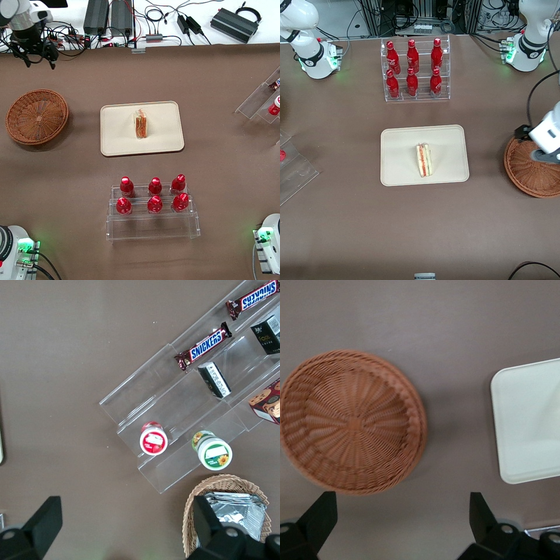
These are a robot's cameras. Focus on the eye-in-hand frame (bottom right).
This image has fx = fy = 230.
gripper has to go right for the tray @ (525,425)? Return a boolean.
True

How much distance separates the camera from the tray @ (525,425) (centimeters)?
About 49.5 cm.

